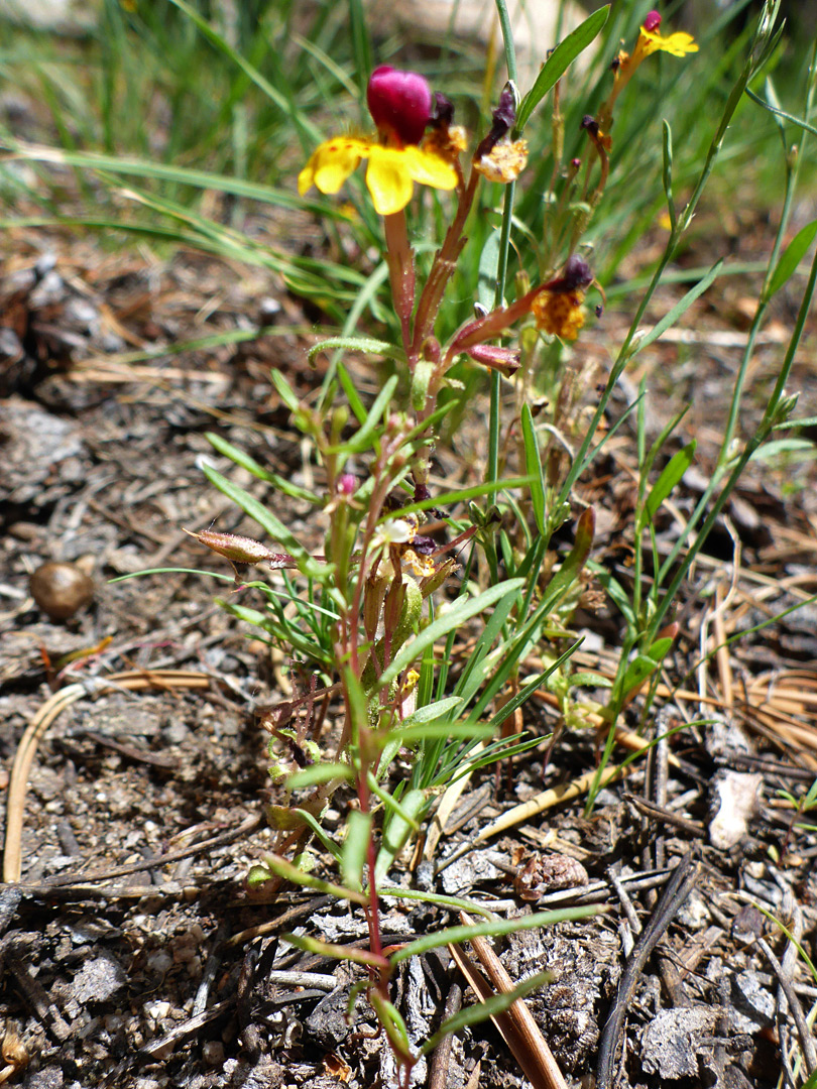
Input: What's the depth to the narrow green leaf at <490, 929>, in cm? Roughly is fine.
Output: 7 cm.
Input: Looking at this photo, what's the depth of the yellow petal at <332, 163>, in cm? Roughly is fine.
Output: 8 cm.
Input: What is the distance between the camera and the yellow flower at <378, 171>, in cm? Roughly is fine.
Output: 8 cm.
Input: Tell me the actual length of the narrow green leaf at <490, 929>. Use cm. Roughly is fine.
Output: 2 cm.
